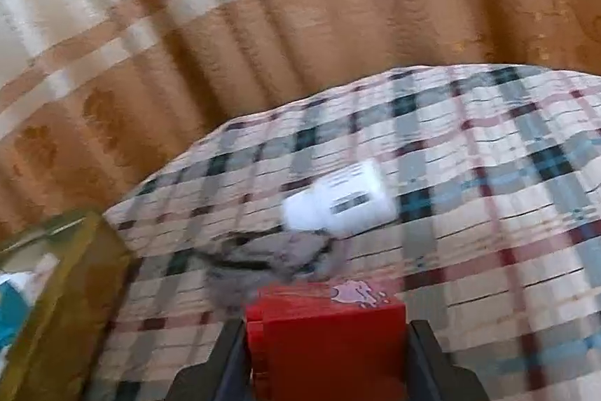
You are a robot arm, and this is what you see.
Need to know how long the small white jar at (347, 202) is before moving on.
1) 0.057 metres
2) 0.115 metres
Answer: 1
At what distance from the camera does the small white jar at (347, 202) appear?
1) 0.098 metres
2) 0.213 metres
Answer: 2
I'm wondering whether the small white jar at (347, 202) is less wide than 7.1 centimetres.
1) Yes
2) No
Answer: 1
